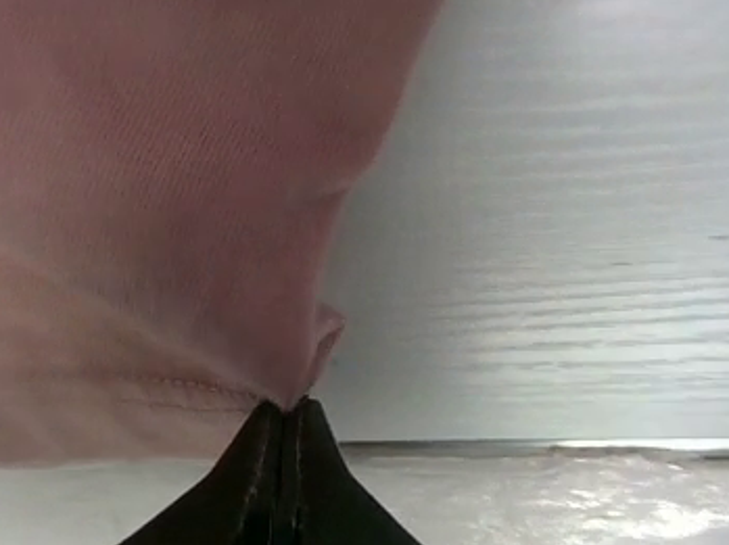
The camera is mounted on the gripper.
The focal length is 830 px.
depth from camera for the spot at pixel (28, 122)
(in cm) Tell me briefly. The estimated depth of the spot at pixel (28, 122) from the camera is 12.4 cm.
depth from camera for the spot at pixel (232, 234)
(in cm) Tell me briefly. The estimated depth of the spot at pixel (232, 234) from the camera is 13.2 cm.
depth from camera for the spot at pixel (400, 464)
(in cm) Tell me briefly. The estimated depth of the spot at pixel (400, 464) from the camera is 17.0 cm.
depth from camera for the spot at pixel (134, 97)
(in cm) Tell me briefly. The estimated depth of the spot at pixel (134, 97) from the camera is 12.1 cm.
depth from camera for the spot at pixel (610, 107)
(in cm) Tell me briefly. The estimated depth of the spot at pixel (610, 107) from the camera is 11.6 cm.
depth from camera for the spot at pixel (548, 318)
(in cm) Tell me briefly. The estimated depth of the spot at pixel (548, 318) from the camera is 14.2 cm.
